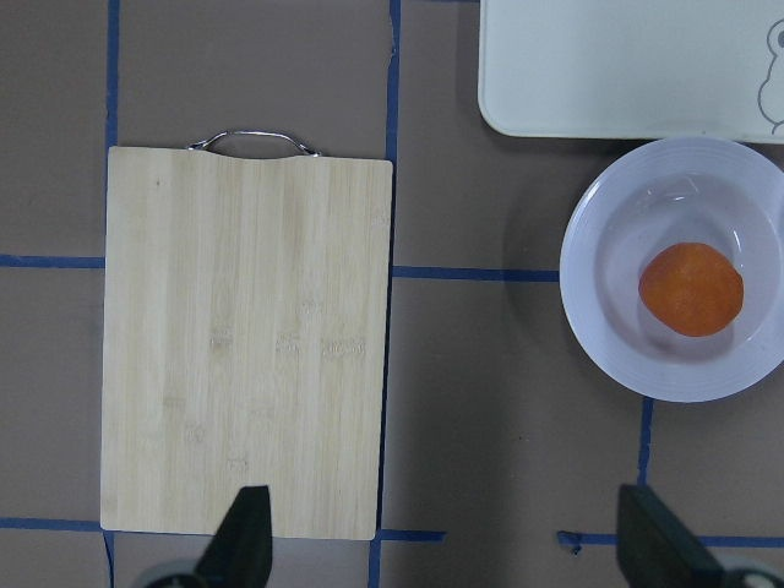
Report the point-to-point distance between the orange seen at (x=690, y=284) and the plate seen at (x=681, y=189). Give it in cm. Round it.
9 centimeters
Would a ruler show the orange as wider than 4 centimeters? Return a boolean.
true
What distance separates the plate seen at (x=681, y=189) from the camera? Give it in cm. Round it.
48 centimeters
